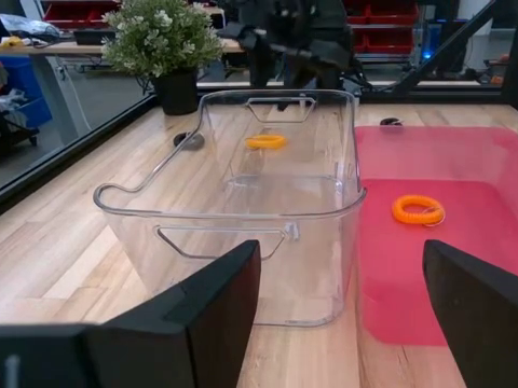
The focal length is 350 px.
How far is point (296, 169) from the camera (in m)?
0.482
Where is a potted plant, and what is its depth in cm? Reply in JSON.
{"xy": [166, 43], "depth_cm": 58.1}
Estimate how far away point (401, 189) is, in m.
0.432
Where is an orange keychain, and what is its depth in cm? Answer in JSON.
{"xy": [428, 219], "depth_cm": 36.4}
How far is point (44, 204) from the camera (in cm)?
41.2
